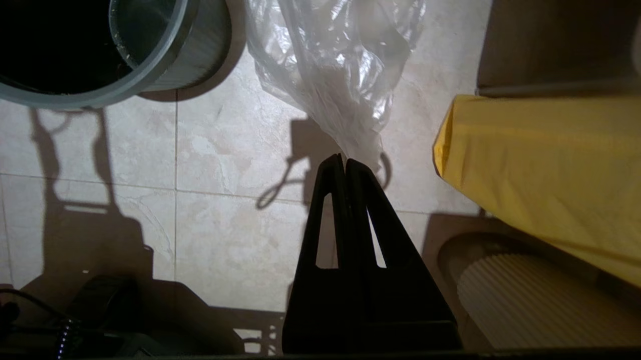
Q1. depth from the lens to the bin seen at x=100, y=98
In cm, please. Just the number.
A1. 29.1

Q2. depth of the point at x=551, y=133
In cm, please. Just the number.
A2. 34.0

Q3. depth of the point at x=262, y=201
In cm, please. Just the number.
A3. 60.1

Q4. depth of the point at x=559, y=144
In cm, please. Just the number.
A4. 32.8

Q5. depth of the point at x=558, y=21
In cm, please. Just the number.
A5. 52.5

